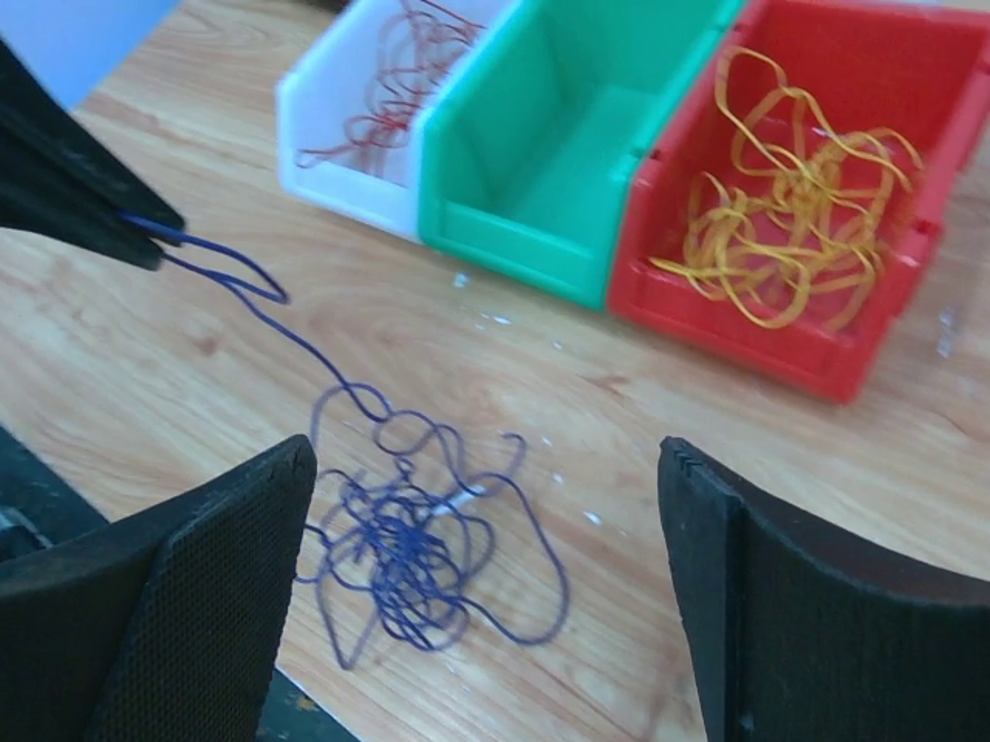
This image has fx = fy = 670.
Query: If we want the gripper closer to the white bin near <320, 93>, do we nudge it right or left?
a: right b: left
Result: b
Query: Would the fingertips overshoot the red plastic bin near <899, 65> if the gripper advanced 16 cm?
a: Yes b: No
Result: b
Query: Looking at this wrist camera image, in which direction, left or right, would the red plastic bin near <899, 65> have to be shifted to sit in line with the gripper?
a: left b: right
Result: a
Query: In the camera image, which side of the hand is the green plastic bin near <545, 124> on: right or left?
a: right b: left
Result: a
Query: With a forward move of 61 cm, do the fingertips end up short of where they'd be level with the green plastic bin near <545, 124>?
a: No b: Yes
Result: a
